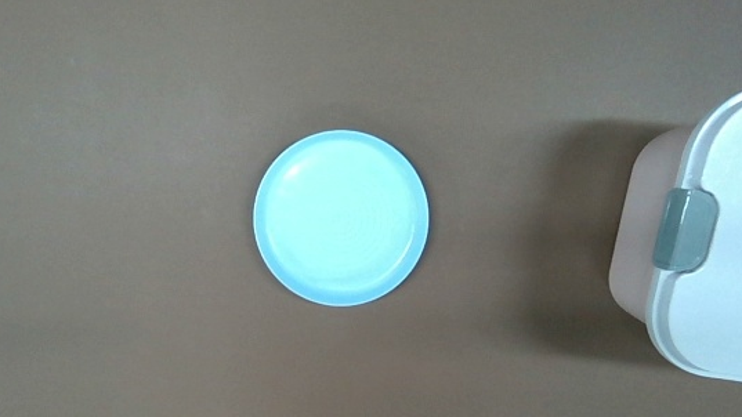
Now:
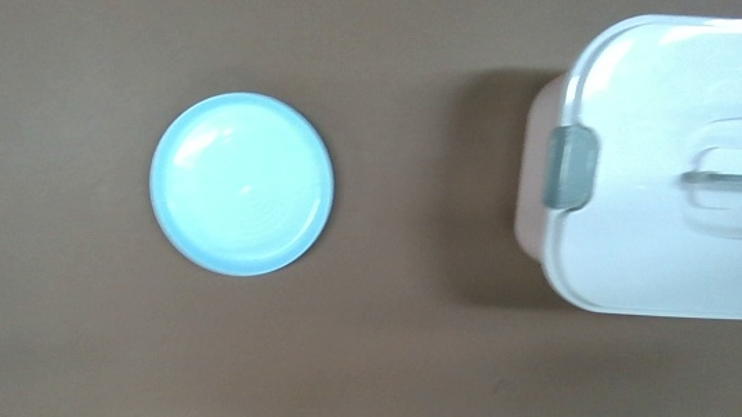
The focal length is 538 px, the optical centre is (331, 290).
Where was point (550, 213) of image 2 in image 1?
[659, 273]
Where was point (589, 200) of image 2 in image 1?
[702, 264]
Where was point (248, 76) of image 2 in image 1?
[354, 114]
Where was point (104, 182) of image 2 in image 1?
[207, 206]
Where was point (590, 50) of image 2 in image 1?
[718, 113]
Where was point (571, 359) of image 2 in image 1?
[654, 416]
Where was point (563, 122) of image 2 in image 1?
[682, 184]
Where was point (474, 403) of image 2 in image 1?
out of view
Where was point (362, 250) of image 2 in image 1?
[450, 289]
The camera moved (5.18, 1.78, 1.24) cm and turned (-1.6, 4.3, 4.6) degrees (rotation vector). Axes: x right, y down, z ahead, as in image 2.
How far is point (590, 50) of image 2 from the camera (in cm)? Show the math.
Match in image 1: (718, 113)
Lens distortion: small
With the camera's turn undone = (718, 113) rotated by (1.6, -4.3, -4.6) degrees = (648, 77)
Disparity in x = 648 - 590 = 58 px
Pixels from centre = 648 - 331 = 317 px
Depth = (focal length × move right - pixels from centre × move ahead) / disparity = (538 × 5.18 - 317 × 1.24) / 58 = (2786.84 - 393.08) / 58 = 2393.76 / 58 = 41.3 cm
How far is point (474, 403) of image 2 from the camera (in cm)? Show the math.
Match in image 1: out of view, so can't triangulate
Depth by eye ≈ 63.8 cm
